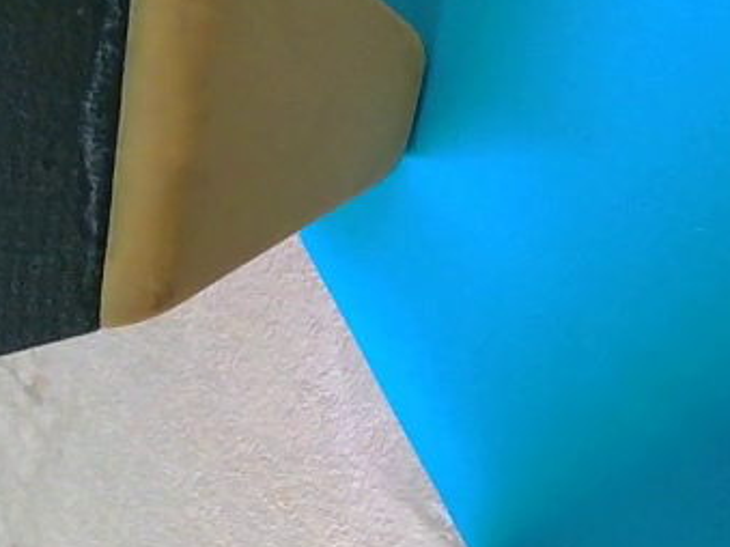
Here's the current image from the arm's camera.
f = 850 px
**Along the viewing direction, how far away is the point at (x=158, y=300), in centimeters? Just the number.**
7.0

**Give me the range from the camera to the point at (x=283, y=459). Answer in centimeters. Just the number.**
12.1

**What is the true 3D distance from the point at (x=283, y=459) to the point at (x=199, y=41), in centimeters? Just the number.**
7.1

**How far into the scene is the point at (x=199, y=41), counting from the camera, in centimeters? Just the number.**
6.4

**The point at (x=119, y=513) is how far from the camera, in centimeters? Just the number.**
15.2

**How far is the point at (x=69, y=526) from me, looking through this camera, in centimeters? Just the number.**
16.5

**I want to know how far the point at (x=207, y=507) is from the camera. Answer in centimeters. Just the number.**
13.4

